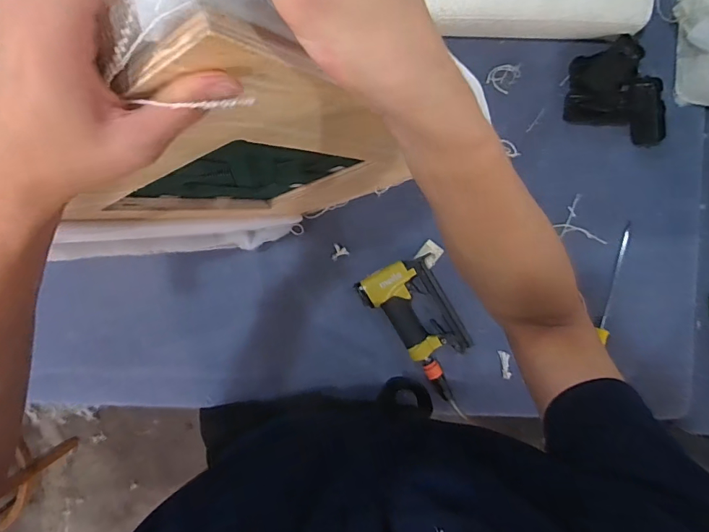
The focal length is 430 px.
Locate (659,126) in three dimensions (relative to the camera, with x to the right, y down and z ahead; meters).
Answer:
(0.523, -0.239, 0.725)

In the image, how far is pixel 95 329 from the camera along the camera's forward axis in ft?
2.588

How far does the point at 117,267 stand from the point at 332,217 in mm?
387

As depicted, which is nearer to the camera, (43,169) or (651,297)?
(43,169)

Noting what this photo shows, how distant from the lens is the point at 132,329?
0.789 metres

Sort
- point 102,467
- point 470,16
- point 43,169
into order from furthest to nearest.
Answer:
point 102,467 > point 470,16 > point 43,169

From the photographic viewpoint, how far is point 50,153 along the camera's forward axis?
0.220 meters

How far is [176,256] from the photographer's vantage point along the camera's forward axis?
766mm

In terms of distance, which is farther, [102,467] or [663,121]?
[102,467]

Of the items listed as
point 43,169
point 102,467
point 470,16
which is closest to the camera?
point 43,169

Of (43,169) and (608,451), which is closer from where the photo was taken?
(43,169)

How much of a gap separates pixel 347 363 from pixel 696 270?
64.7cm

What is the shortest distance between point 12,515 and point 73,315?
1037 mm

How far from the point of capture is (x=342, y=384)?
30.62 inches

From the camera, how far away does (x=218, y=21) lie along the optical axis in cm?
19.7

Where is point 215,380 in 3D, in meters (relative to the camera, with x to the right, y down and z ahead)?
(-0.248, 0.205, 0.782)

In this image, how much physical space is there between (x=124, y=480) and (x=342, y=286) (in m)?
1.392

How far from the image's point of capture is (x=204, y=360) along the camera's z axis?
0.782 m

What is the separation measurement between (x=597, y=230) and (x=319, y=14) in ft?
2.405

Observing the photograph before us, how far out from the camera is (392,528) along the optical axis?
0.259 metres

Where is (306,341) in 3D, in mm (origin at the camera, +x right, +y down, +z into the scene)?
(-87, 137, 785)

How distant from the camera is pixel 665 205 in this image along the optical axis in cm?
74.8

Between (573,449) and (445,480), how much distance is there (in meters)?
0.092
